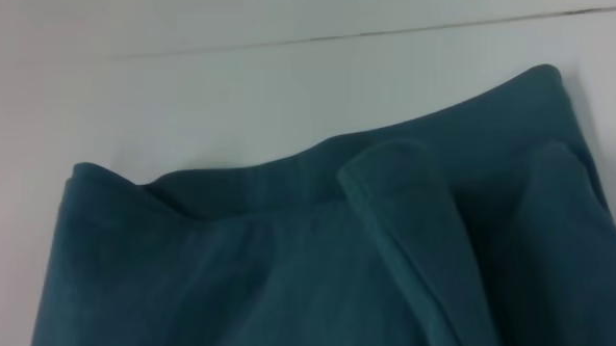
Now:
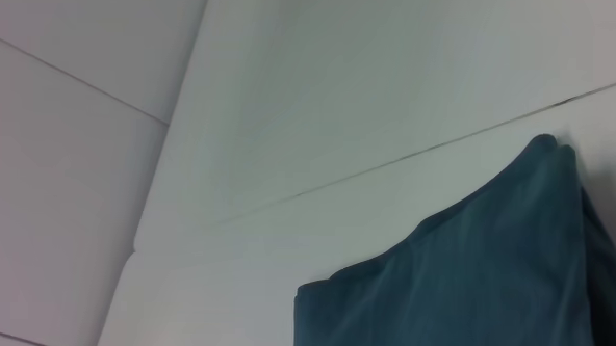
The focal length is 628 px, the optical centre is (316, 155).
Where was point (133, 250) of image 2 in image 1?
out of view
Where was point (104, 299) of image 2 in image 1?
out of view
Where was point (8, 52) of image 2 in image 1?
out of view
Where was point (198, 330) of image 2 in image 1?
out of view
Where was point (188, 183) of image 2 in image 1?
out of view
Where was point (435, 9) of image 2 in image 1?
out of view
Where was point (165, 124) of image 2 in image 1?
out of view
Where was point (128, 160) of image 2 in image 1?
out of view
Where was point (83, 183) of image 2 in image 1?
out of view
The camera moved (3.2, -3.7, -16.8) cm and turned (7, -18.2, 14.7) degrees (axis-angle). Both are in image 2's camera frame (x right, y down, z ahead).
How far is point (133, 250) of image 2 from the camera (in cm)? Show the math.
Match in image 1: out of view, so can't triangulate
Depth ≈ 94.3 cm
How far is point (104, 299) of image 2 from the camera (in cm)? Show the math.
Match in image 1: out of view, so can't triangulate
Depth ≈ 90.6 cm
